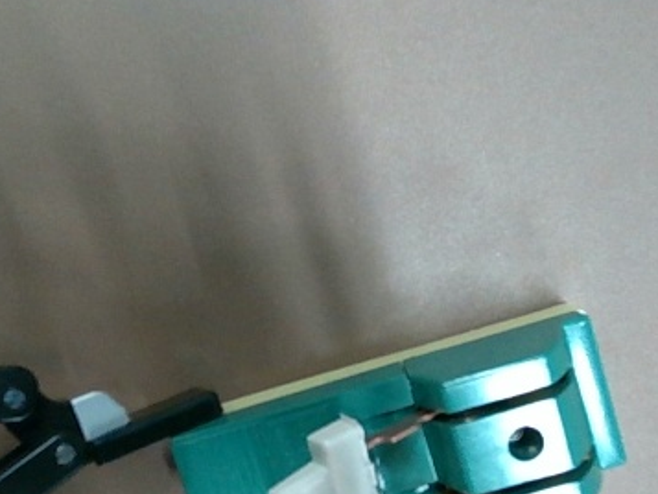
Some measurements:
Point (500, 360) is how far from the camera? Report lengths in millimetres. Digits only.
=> 176
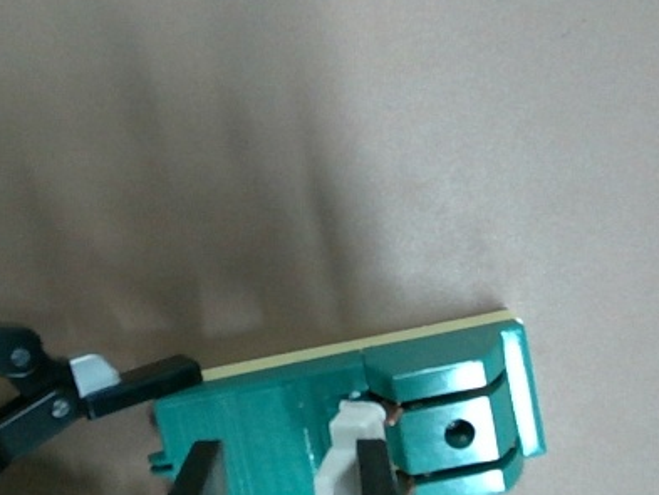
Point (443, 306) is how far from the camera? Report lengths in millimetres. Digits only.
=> 226
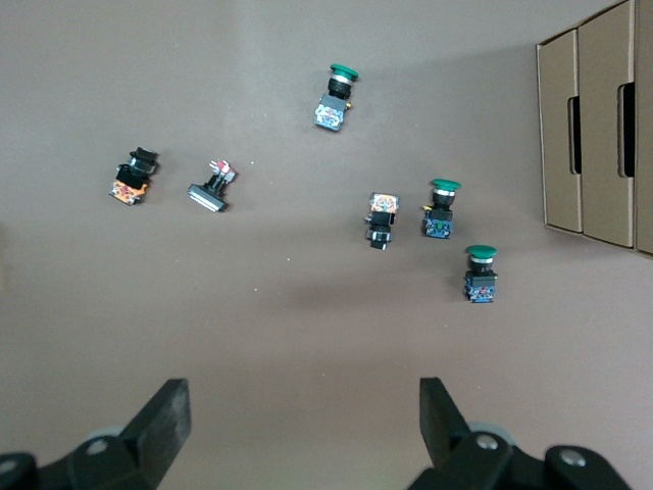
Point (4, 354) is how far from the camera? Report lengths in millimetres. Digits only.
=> 613
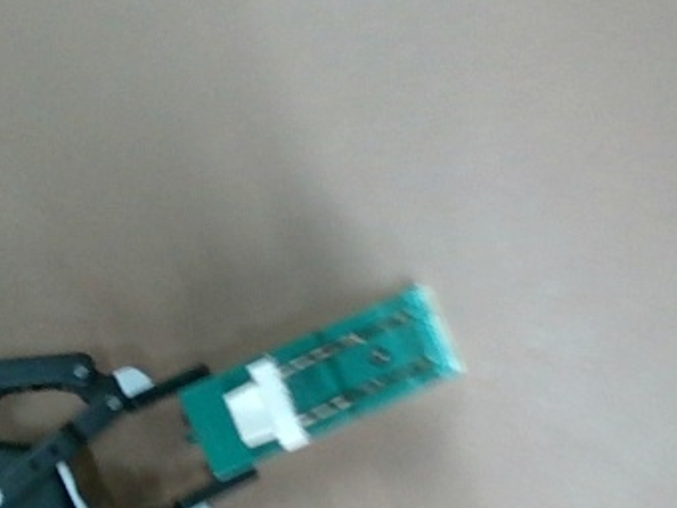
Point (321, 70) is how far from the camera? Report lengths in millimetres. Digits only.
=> 380
